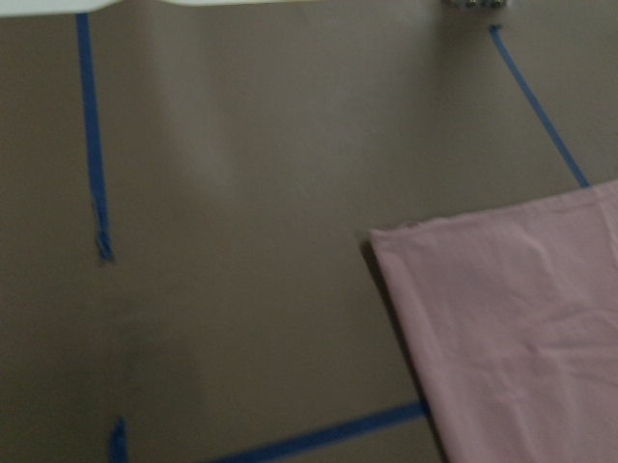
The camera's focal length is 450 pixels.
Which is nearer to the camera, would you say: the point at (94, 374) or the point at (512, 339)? point at (94, 374)
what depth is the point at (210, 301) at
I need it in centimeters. 29.5
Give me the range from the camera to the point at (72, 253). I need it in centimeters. 29.7
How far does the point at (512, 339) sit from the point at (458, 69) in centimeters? 26.5
